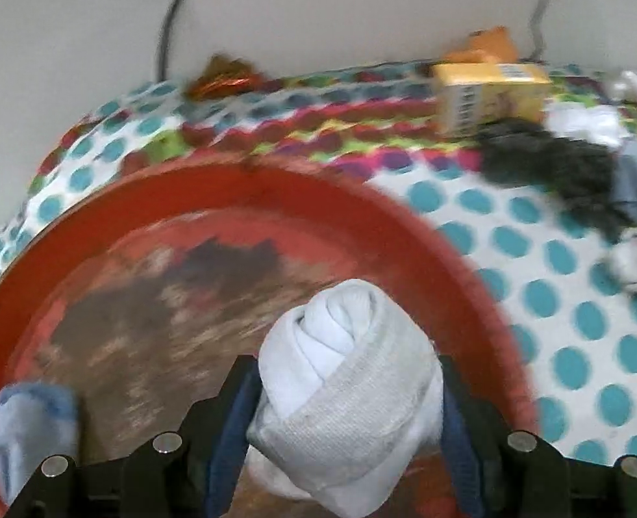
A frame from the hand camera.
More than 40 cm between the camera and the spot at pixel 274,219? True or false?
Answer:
False
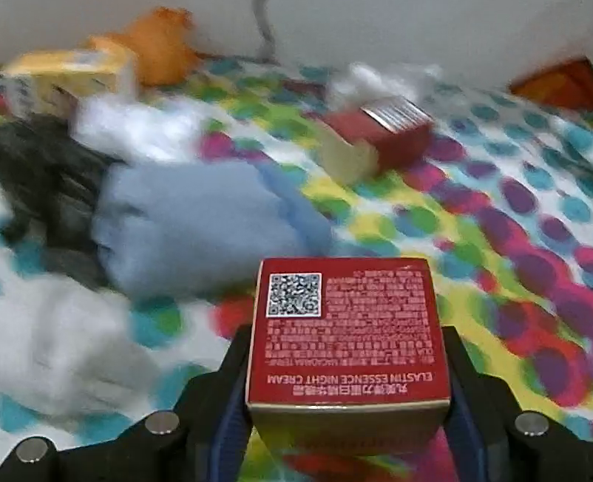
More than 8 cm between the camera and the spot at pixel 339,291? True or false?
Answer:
True
